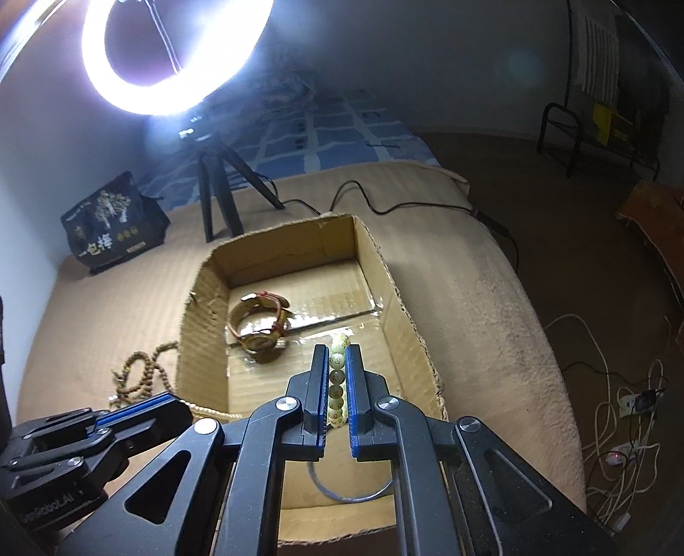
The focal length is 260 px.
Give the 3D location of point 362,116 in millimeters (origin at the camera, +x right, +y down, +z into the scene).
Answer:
(86, -553, 740)

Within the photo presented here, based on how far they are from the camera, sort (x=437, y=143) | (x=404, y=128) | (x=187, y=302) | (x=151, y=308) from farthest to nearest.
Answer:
(x=437, y=143) → (x=404, y=128) → (x=151, y=308) → (x=187, y=302)

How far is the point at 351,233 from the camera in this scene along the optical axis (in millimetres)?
272

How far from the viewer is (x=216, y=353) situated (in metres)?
0.228

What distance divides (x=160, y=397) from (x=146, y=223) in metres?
0.388

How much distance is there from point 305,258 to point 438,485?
10.34 inches

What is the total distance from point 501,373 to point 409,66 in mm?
1571

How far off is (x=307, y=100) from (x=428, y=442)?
1.072 meters

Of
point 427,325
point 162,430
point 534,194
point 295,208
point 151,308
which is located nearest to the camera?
point 162,430

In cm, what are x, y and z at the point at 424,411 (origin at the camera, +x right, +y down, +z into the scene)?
(5.9, 8.5, 15.5)

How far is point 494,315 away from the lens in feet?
0.765

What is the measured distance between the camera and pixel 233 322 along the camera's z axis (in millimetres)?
248

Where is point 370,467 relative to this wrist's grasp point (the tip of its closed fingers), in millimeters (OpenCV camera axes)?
(24, 99, 31)

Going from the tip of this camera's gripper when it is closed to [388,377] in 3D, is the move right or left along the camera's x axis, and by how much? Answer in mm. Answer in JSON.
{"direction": "right", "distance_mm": 43}

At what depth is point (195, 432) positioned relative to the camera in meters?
0.062

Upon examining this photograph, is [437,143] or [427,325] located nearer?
[427,325]

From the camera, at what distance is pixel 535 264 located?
661 mm

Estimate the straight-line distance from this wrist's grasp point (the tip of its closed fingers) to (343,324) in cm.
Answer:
11.8

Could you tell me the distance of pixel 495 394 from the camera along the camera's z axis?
18.4cm

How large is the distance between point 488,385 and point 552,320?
565mm

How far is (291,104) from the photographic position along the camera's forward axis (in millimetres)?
826

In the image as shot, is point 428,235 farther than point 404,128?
No

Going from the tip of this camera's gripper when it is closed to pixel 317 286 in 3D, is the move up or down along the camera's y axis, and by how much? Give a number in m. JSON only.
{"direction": "up", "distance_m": 0.034}

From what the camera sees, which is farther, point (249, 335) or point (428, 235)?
point (428, 235)

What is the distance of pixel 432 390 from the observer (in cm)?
14.6

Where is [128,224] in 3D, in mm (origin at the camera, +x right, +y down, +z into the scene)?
(-369, -107, 352)

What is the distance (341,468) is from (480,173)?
127.3 centimetres
